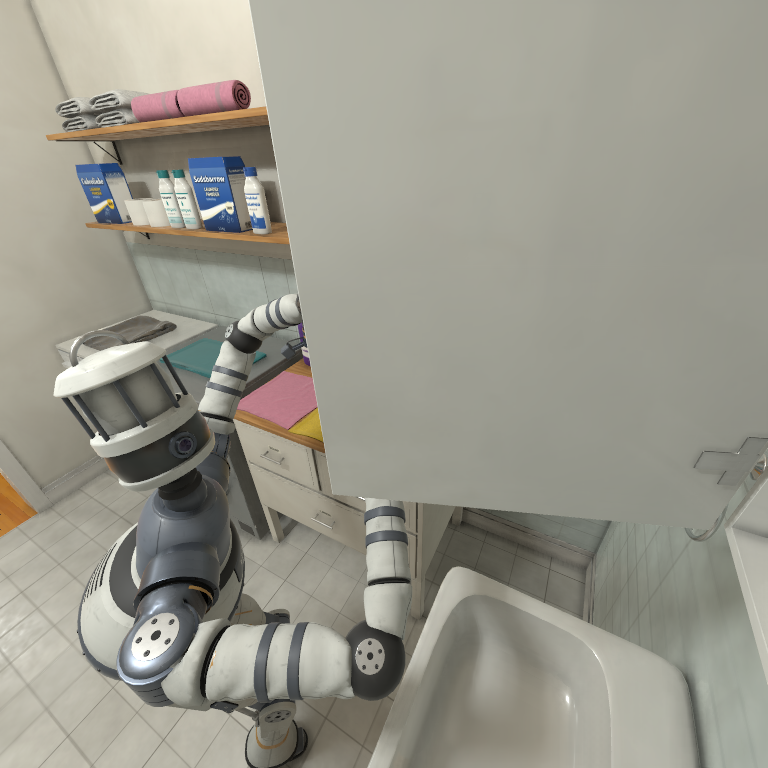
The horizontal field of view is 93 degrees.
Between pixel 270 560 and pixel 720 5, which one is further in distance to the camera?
pixel 270 560

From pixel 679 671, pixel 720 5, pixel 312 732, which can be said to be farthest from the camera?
pixel 312 732

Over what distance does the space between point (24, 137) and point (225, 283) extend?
1048mm

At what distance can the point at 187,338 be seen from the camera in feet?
6.207

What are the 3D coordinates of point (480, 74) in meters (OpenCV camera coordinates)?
(0.058, -0.185, 0.216)

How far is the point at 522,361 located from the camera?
0.312 metres

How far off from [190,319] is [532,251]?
224.9 cm

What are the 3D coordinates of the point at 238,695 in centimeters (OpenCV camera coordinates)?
(-18.7, 39.9, 46.2)

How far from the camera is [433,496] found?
42.1 cm

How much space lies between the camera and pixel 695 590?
2.244ft

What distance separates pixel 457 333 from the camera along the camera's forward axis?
1.007 feet

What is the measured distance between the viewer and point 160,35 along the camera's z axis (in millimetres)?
1351

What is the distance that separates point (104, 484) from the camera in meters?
2.188

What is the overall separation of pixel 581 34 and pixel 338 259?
7.68 inches

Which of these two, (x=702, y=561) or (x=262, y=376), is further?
(x=262, y=376)

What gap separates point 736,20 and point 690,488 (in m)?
0.361

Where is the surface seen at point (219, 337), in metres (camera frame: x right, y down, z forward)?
(-0.860, -0.243, 1.883)

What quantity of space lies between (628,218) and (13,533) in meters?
2.864

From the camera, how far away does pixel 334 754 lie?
1161 millimetres

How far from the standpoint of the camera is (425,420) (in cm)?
36.2

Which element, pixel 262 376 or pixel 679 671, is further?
pixel 262 376

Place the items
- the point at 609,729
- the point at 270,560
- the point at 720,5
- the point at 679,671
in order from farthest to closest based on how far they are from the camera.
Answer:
the point at 270,560
the point at 679,671
the point at 609,729
the point at 720,5

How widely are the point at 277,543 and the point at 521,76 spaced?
1.970 m
